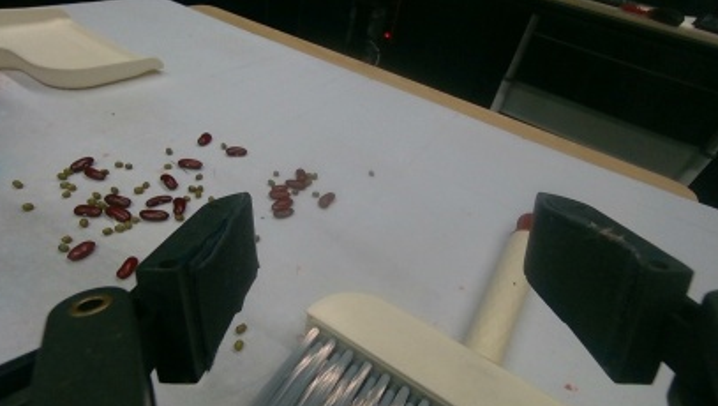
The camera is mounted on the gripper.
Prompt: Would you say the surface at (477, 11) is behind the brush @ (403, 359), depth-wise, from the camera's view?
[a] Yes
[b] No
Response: a

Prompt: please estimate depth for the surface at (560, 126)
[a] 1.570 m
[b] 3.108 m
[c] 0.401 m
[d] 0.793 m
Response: a

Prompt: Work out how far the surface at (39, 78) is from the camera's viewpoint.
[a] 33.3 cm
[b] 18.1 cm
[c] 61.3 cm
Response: a

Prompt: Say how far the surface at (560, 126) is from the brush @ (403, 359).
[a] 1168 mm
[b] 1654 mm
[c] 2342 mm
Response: b

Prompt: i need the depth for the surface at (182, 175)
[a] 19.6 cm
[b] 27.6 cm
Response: b

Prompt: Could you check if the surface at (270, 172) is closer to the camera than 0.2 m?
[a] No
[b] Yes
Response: a

